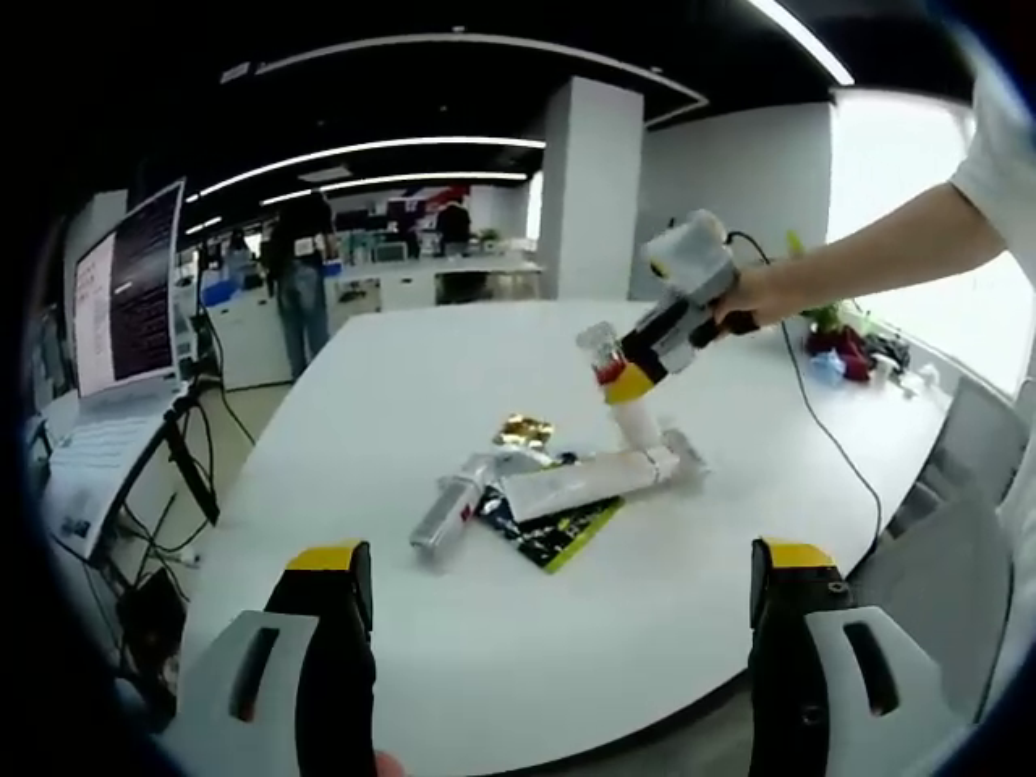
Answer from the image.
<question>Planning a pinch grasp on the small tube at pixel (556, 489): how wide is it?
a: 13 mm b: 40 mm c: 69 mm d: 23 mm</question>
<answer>b: 40 mm</answer>
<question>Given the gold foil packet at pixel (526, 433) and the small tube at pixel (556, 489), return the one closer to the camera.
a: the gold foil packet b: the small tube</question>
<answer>b: the small tube</answer>
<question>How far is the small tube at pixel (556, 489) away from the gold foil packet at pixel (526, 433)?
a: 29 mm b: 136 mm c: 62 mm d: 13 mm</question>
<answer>b: 136 mm</answer>
